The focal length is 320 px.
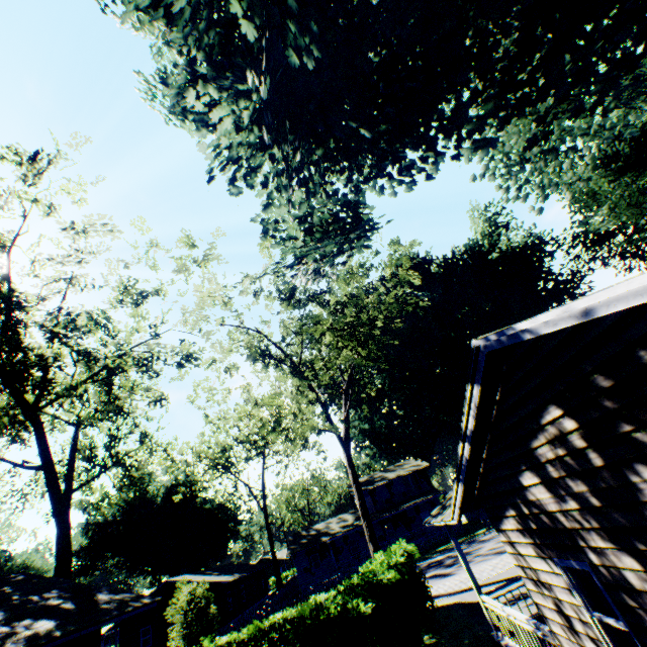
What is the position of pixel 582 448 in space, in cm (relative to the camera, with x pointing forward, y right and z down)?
(428, 343, 165)

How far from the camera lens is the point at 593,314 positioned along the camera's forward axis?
2.94 metres

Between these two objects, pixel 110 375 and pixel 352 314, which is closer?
pixel 110 375

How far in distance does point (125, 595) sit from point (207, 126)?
12501 mm

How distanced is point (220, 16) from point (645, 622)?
10591 millimetres

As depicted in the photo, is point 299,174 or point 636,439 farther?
point 299,174

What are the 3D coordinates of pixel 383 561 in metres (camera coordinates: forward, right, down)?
(11.69, 2.17, 8.60)

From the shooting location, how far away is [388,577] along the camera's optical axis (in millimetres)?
10109

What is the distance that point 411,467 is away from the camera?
149 feet

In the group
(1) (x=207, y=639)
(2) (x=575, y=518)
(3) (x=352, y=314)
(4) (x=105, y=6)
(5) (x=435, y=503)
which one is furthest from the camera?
(5) (x=435, y=503)

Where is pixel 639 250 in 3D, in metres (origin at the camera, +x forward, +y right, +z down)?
(22.42, 21.90, -5.08)

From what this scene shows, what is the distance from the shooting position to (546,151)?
32.3ft

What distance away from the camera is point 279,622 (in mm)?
15766

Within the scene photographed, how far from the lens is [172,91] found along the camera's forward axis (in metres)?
5.61

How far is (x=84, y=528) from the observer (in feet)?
161

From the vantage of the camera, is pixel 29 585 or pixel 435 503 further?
pixel 435 503

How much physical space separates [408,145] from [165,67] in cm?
700

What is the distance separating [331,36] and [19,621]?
1205 centimetres

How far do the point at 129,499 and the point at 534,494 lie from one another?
63.5 m

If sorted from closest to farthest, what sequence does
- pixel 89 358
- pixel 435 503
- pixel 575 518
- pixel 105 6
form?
pixel 575 518, pixel 105 6, pixel 89 358, pixel 435 503

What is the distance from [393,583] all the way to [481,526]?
3271cm

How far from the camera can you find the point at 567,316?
3.21 meters

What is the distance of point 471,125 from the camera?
5.62 m
